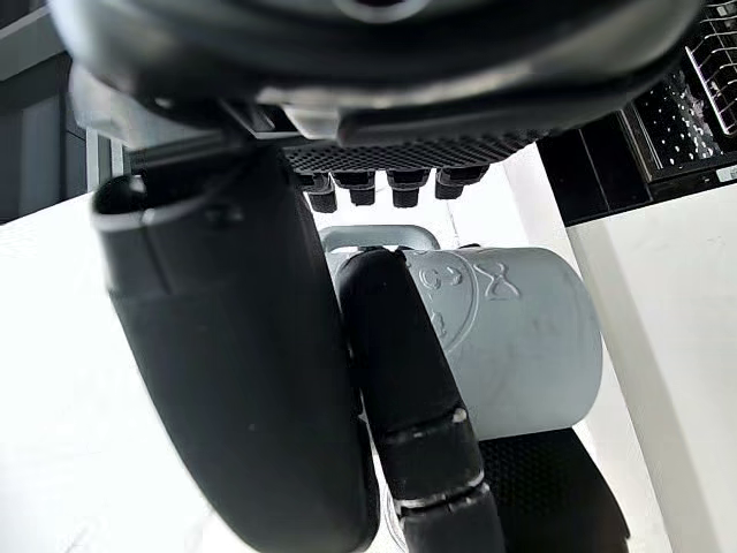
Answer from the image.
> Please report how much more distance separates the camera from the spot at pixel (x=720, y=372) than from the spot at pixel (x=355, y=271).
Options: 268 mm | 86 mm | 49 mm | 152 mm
268 mm
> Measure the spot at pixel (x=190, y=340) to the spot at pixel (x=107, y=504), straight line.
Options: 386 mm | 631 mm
631 mm
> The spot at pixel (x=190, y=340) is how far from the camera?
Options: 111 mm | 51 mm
51 mm
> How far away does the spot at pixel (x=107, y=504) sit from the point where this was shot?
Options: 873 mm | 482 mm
482 mm
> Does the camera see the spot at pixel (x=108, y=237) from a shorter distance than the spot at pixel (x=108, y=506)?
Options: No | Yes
Yes
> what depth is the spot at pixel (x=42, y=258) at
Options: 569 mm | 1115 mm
569 mm
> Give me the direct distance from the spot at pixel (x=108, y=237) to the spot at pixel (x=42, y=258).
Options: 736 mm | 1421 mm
736 mm
